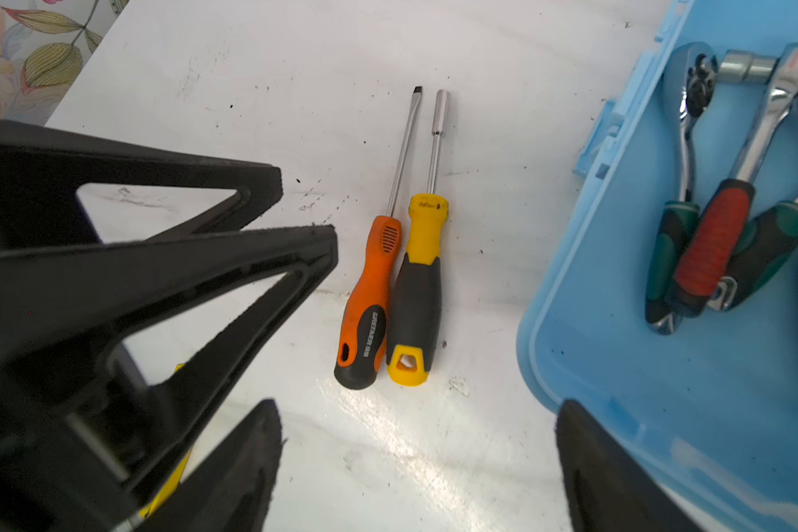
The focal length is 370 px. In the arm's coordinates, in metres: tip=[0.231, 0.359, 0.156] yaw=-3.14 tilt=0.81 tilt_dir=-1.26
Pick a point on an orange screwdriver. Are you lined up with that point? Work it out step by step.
Orange screwdriver: pixel (360, 353)
Where the gripper would land if lowered vertically: (483, 371)
Gap right in the picture ≈ -0.069 m
Gap up in the picture ≈ 0.010 m
Picture right, in the arm's axes = (cos(yaw), sin(yaw)) = (cos(-3.14), sin(-3.14)) = (-1.000, -0.002)
Picture up, in the arm's axes = (-sin(yaw), cos(yaw)) = (0.002, -1.000)
Move = gap right * picture right + gap up * picture up = -0.069 * (-1.000, -0.002) + 0.010 * (0.002, -1.000) = (0.069, -0.010) m
Goal = tip + move = (0.231, 0.359) + (0.069, -0.010) = (0.300, 0.349) m
Length of the move = sqrt(0.069^2 + (-0.010)^2) = 0.070 m
Lined up (within 0.02 m)? 0.070 >= 0.02, so no
